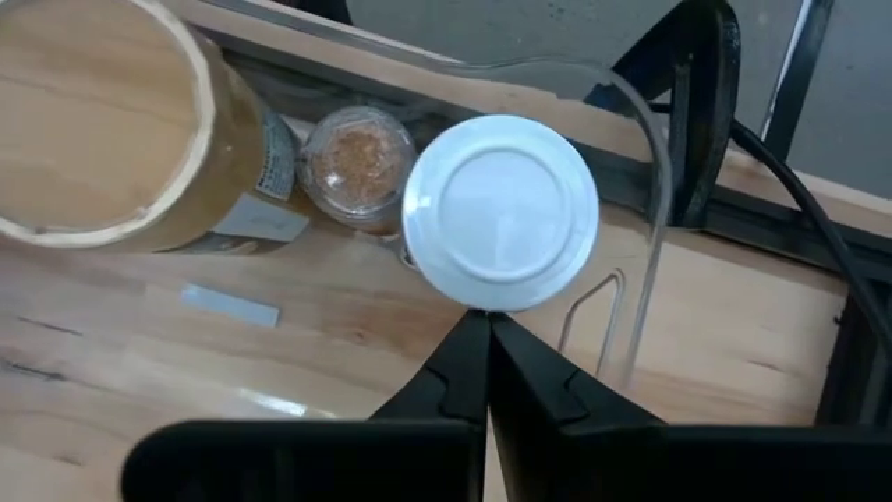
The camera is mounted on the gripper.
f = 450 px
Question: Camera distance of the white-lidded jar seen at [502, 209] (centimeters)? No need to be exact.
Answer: 10 centimeters

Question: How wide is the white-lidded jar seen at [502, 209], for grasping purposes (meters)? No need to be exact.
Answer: 0.04 meters

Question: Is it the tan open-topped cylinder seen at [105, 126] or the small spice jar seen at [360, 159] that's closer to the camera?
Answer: the tan open-topped cylinder

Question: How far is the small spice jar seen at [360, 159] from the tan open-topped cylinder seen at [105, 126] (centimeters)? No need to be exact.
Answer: 7 centimeters

